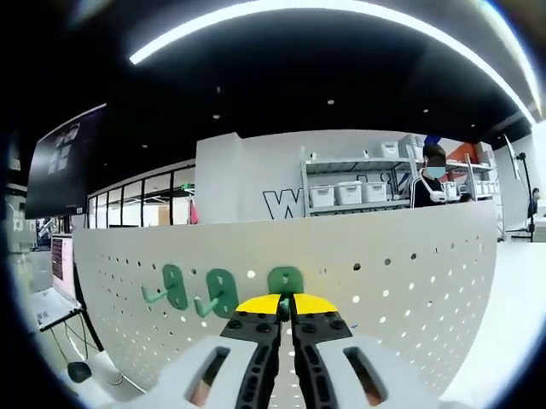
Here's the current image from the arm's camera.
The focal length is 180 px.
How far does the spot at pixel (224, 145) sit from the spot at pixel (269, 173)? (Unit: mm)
about 873 mm
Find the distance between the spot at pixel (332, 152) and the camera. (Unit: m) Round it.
about 2.58 m
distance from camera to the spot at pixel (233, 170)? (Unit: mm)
about 2605 mm
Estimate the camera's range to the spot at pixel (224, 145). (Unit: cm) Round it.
about 266 cm
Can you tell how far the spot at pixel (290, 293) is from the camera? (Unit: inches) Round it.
about 5 in
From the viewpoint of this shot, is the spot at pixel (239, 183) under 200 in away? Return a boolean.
true
